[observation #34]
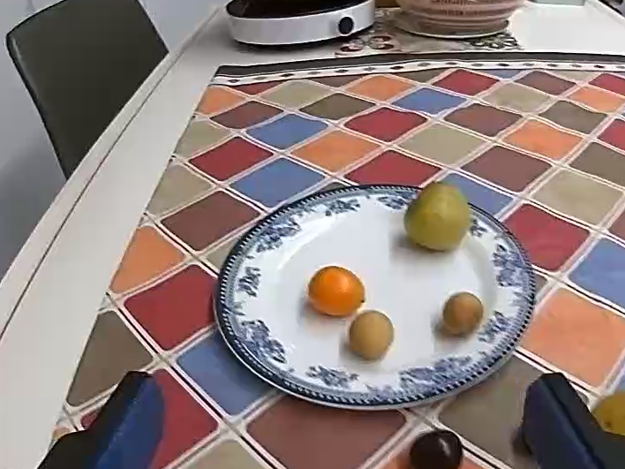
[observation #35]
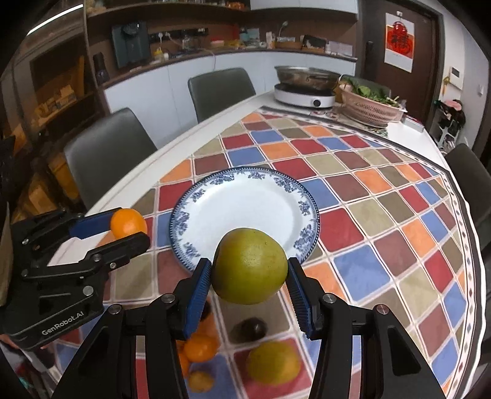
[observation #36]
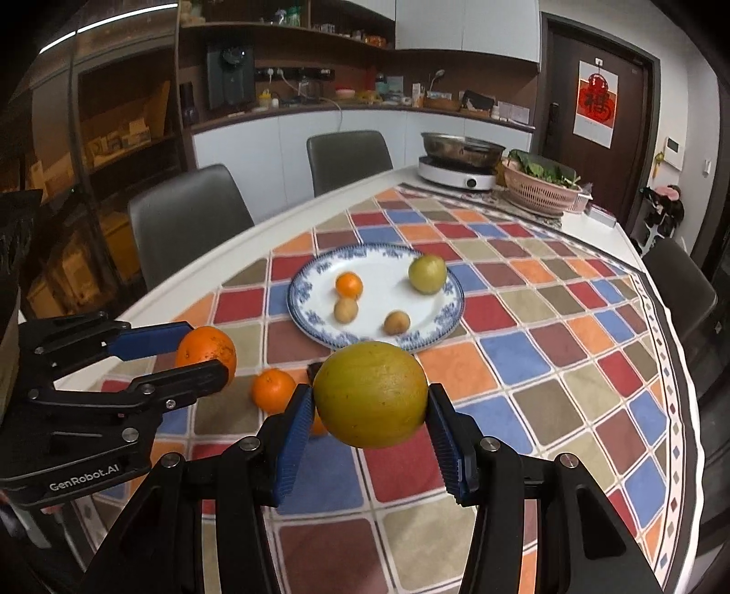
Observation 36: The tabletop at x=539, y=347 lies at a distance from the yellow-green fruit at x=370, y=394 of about 10.8 in.
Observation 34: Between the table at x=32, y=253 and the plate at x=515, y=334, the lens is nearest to the plate.
